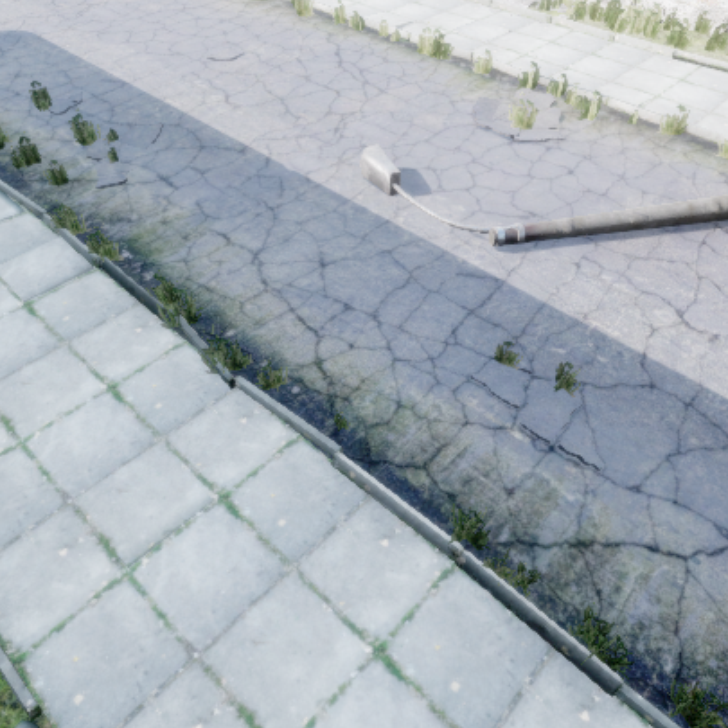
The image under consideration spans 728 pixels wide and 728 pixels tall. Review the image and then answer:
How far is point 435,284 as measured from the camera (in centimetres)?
745

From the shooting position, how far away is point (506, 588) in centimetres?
457

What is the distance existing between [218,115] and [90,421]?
7.01 metres

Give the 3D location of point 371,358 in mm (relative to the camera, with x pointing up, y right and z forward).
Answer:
(42, 90, 6577)

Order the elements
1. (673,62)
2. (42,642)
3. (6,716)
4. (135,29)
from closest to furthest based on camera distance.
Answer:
(6,716) → (42,642) → (673,62) → (135,29)

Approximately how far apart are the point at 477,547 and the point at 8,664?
3797 millimetres

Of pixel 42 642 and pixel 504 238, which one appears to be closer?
pixel 42 642

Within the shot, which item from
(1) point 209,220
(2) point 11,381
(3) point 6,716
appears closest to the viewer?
(3) point 6,716

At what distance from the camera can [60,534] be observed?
5147 millimetres

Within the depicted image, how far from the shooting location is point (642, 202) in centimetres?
869

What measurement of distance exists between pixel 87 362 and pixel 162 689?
379cm

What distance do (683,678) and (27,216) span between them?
383 inches

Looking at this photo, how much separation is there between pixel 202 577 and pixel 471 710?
7.93 ft

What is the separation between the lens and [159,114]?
10918mm

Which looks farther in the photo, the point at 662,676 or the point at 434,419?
the point at 434,419

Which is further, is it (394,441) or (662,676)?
(394,441)

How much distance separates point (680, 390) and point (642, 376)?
405mm

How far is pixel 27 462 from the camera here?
5.69 metres

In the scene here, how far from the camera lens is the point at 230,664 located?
4.36 metres

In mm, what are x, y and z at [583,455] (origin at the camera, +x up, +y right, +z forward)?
(-914, 2158, 5554)

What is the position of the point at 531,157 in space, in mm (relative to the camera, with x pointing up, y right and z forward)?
(3378, 2772, 9658)

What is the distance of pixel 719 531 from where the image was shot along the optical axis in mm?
5025

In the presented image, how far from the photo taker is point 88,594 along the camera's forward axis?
4766mm
